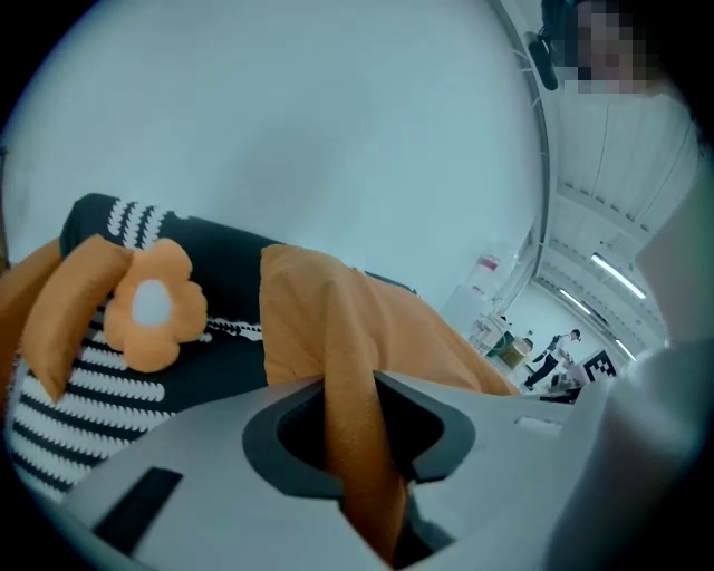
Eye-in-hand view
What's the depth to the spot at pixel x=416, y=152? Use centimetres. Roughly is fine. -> It's about 59 centimetres away.
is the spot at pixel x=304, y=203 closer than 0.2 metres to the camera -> No.
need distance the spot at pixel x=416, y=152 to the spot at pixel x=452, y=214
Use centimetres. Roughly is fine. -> Best guess: 46 centimetres.
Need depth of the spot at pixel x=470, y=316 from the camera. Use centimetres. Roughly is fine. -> About 129 centimetres from the camera.
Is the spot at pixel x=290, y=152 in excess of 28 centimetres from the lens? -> Yes.
